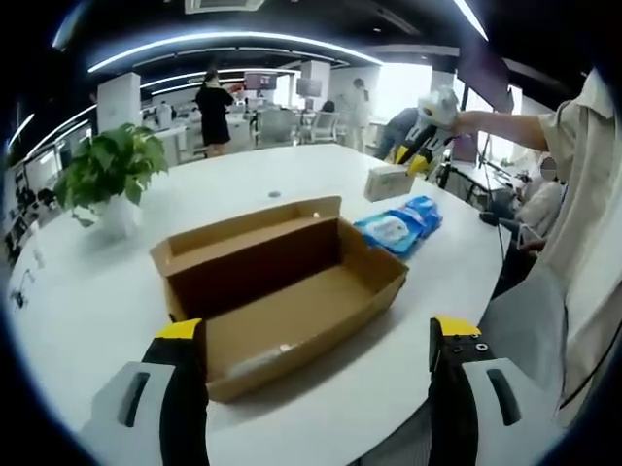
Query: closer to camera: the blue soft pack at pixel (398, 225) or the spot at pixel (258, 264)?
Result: The spot at pixel (258, 264)
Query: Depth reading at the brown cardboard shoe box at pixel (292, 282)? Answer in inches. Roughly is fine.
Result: Roughly 13 inches
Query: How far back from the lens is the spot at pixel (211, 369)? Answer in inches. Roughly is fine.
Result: Roughly 8 inches
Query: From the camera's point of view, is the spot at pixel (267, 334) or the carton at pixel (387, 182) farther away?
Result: The carton at pixel (387, 182)
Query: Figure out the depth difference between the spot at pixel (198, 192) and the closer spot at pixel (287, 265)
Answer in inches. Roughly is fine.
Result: Roughly 10 inches
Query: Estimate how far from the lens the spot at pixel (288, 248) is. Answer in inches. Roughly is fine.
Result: Roughly 12 inches
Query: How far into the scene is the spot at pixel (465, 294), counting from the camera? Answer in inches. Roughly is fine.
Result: Roughly 13 inches
